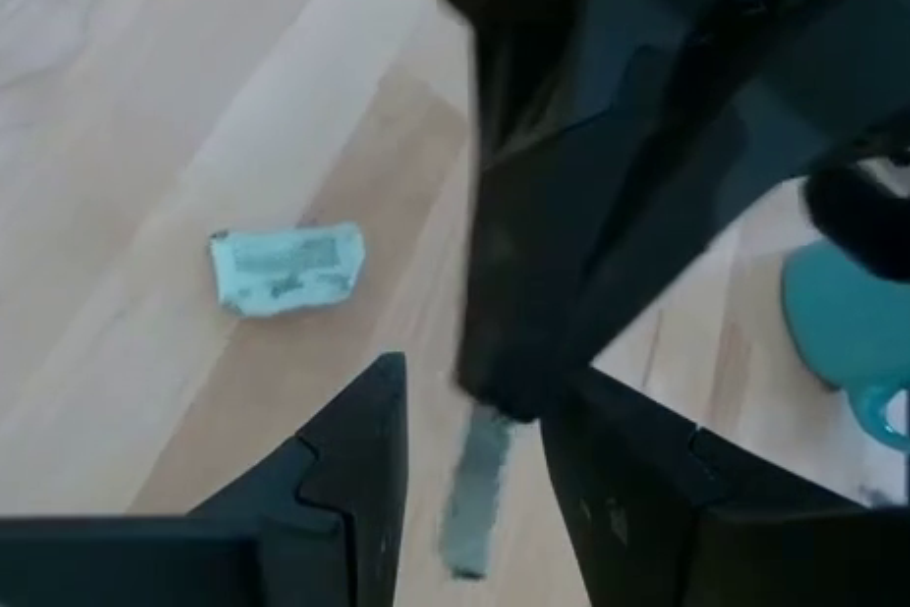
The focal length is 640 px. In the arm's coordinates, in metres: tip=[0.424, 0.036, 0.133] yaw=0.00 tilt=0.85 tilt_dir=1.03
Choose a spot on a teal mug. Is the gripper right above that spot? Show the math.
Teal mug: pixel (891, 338)
Spot straight below the gripper: (468, 370)
Gap right in the picture ~ 0.332 m
Gap up in the picture ~ 0.058 m
Picture right, in the arm's axes = (cos(yaw), sin(yaw)) = (cos(0.00), sin(0.00)) = (1.000, 0.000)
Picture up, in the arm's axes = (-sin(yaw), cos(yaw)) = (0.000, 1.000)
Move = gap right * picture right + gap up * picture up = 0.332 * (1.000, 0.000) + 0.058 * (0.000, 1.000) = (0.332, 0.058) m
Goal = tip + move = (0.424, 0.036) + (0.332, 0.058) = (0.756, 0.094) m
Distance to move = sqrt(0.332**2 + 0.058**2) = 0.337 m
Lined up (within 0.02 m)? 0.337 >= 0.02, so no
